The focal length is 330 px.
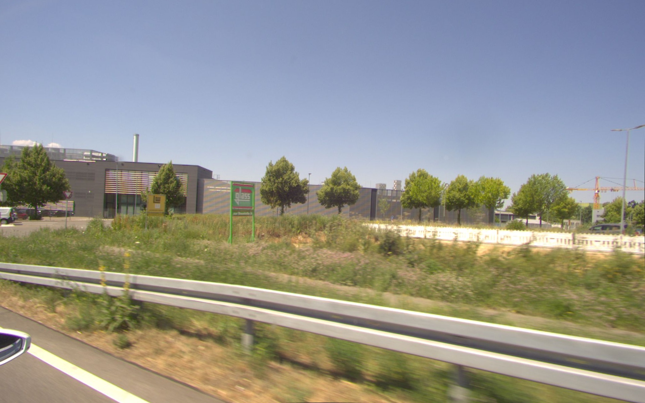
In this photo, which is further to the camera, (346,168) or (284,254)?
(346,168)

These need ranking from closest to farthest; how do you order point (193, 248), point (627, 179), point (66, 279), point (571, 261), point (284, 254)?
point (66, 279)
point (571, 261)
point (284, 254)
point (193, 248)
point (627, 179)

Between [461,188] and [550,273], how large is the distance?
5811cm

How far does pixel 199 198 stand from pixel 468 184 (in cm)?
5506

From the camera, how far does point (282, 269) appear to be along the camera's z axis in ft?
43.6

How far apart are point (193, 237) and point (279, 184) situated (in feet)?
111

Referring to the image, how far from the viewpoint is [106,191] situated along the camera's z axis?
226 ft

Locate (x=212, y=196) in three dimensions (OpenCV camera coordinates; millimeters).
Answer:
(-23493, -2327, 70437)

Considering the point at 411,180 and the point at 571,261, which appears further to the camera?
the point at 411,180

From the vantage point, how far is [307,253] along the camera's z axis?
1361cm

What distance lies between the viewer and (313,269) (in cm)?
1254

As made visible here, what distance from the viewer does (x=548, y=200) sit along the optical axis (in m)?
62.5

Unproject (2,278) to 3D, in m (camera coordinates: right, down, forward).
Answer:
(-6.04, 1.29, 6.22)

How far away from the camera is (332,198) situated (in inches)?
2312

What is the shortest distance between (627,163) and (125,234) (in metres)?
41.2

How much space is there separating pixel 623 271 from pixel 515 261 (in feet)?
8.47

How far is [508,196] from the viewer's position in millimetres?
59349

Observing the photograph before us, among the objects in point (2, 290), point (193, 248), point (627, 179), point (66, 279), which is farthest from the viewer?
point (627, 179)

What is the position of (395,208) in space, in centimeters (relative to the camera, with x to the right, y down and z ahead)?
(1667, 22, 7516)

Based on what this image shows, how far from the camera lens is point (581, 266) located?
9.86 metres

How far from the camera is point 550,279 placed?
9402mm

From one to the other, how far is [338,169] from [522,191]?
3787 centimetres
